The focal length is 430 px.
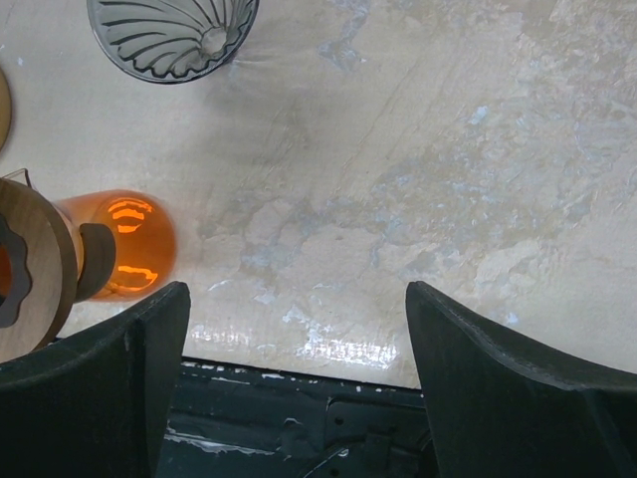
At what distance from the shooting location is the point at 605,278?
0.31 m

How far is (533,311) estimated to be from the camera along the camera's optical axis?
0.32m

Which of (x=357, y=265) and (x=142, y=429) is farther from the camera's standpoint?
(x=357, y=265)

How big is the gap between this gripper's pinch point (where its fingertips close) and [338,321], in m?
0.19

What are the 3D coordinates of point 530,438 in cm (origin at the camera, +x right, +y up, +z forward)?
(3.4, -3.2, 7.0)

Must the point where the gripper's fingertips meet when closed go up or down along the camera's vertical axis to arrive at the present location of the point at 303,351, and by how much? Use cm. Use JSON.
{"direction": "down", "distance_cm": 7.0}

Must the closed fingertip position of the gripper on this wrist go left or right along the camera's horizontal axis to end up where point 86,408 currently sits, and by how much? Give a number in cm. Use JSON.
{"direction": "left", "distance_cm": 3.5}

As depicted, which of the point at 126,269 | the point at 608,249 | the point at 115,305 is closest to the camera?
the point at 126,269

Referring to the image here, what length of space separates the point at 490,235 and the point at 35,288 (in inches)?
11.34

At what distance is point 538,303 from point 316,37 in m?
0.26

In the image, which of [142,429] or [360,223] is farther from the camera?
[360,223]

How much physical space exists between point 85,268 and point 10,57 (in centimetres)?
24.1

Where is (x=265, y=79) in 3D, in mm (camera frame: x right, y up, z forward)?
(-41, 123, 333)

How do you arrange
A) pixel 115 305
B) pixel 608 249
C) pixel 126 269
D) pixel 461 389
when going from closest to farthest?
pixel 461 389
pixel 126 269
pixel 608 249
pixel 115 305

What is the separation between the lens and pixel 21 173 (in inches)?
14.04

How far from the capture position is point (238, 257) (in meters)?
0.34

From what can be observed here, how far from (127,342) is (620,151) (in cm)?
34.2

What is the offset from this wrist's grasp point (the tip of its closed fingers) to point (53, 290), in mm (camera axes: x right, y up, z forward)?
(-121, -7, 54)

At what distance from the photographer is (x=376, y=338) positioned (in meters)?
0.33

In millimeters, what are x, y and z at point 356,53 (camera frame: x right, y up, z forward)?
(28, 139, 325)

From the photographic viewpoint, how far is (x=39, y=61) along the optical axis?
352 millimetres

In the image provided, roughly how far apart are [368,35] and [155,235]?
0.22 meters

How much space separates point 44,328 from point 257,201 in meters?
0.17

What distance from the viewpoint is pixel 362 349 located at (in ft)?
1.08

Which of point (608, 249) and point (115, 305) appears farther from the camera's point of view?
point (115, 305)

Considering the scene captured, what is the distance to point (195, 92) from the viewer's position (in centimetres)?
33.9

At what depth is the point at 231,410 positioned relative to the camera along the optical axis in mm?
339
